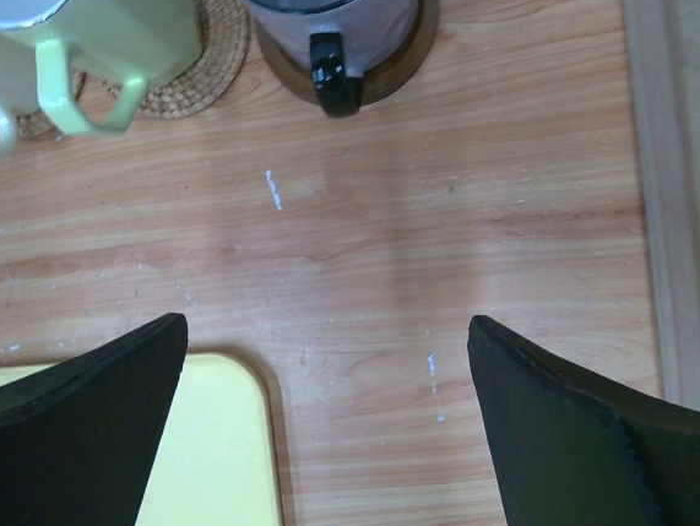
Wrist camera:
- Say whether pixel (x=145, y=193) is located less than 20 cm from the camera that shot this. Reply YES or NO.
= NO.
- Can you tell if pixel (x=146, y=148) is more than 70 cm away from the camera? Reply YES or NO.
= NO.
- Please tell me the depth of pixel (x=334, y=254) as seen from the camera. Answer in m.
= 0.291
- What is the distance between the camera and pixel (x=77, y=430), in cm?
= 8.9
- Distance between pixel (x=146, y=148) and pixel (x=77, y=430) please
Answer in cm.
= 25.8
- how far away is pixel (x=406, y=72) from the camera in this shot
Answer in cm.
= 27.3
